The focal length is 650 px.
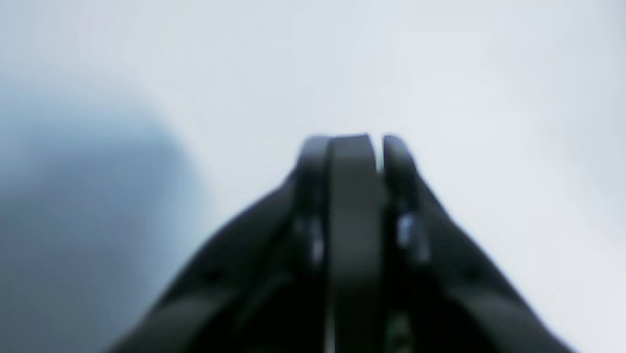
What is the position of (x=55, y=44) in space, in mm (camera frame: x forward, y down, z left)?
(208, -41, 80)

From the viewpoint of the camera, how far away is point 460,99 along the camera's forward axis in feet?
0.616

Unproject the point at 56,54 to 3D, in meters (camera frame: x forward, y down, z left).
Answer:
(0.207, -0.038, 0.080)

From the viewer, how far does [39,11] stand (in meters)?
0.209

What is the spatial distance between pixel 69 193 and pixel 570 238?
0.150m

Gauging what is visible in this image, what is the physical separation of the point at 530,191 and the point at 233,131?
0.293ft

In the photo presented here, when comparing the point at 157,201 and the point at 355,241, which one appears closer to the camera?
the point at 355,241

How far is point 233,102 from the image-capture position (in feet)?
0.649

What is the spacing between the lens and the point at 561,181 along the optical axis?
0.181m

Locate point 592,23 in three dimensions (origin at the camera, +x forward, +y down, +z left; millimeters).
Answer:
(185, -45, -82)

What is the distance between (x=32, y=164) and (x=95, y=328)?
0.054 meters

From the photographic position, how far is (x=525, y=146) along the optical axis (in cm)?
18.3

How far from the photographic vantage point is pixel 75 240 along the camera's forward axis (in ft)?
0.658

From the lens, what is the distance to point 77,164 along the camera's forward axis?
0.666 ft

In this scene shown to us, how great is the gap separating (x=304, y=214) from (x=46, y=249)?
0.436 feet

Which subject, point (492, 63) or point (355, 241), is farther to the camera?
point (492, 63)

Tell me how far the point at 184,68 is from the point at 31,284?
0.265ft

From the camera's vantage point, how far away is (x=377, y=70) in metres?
0.192

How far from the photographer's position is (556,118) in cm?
18.3

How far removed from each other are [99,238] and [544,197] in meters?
0.133
